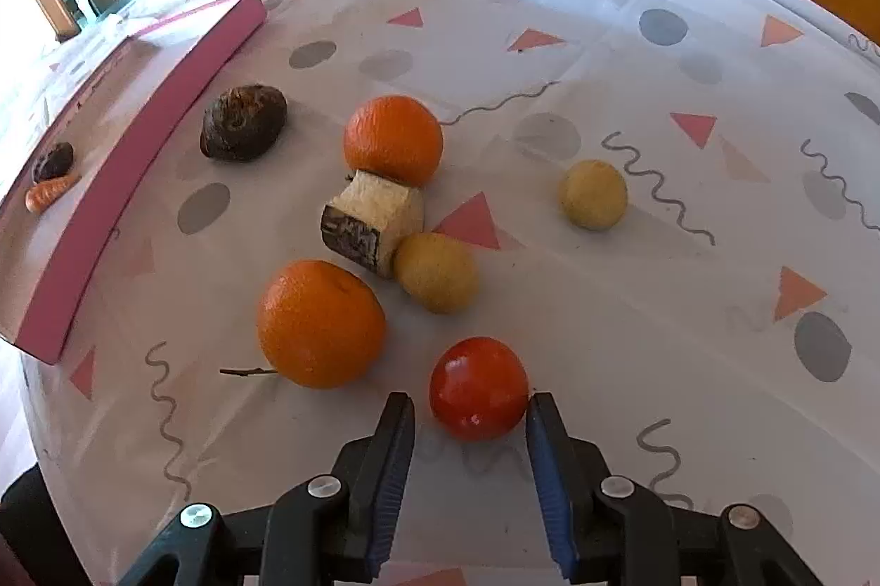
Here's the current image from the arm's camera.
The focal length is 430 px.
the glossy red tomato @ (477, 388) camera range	11.5 centimetres.
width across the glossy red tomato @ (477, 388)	2.9 centimetres.
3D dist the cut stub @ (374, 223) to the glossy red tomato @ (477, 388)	5.9 centimetres.
